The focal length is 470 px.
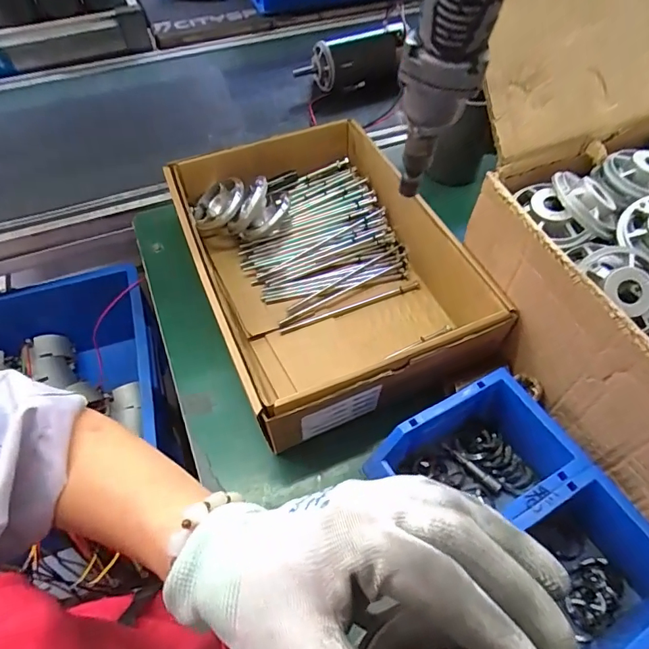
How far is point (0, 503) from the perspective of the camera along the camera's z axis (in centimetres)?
24.1

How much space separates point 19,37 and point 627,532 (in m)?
1.27

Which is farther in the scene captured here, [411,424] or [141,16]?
[141,16]

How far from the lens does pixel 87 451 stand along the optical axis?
27.5cm

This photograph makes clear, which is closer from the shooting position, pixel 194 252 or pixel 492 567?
pixel 492 567

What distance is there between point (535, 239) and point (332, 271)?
252mm

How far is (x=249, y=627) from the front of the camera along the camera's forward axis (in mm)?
175

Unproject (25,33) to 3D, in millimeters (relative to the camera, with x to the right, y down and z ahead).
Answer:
(-601, -584, 936)

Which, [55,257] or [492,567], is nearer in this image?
[492,567]

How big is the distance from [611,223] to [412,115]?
0.860ft

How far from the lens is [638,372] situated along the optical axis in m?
0.34

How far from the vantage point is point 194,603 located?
0.20m

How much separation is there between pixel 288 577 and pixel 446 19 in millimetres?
256

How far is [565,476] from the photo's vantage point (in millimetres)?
374

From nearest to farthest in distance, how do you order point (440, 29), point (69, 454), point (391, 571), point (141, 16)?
1. point (391, 571)
2. point (440, 29)
3. point (69, 454)
4. point (141, 16)

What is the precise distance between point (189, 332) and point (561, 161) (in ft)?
1.71

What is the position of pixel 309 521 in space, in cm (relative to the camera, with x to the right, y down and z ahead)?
(-0.6, 7.7, 18.3)

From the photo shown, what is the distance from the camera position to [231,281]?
57.3 centimetres

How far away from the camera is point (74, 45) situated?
95.3 cm

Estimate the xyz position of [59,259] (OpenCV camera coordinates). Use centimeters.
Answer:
(-40.1, -9.9, 70.5)

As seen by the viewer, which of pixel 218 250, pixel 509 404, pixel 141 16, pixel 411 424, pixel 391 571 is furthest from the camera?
pixel 141 16

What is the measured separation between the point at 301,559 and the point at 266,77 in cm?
99.0

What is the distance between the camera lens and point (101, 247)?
0.70m
